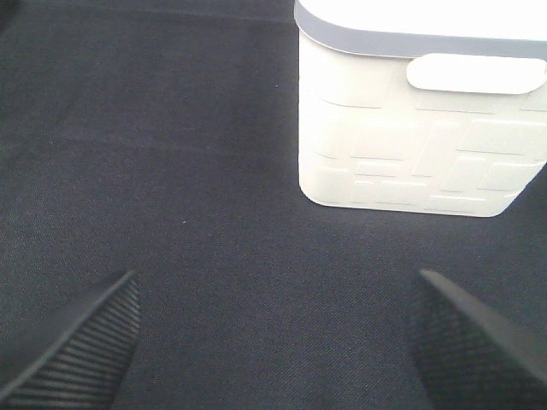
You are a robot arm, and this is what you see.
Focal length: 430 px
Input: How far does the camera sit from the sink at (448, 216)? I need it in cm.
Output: no sink in view
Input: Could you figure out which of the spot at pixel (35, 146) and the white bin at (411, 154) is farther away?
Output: the spot at pixel (35, 146)
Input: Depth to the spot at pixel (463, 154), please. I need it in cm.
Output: 34.8 centimeters
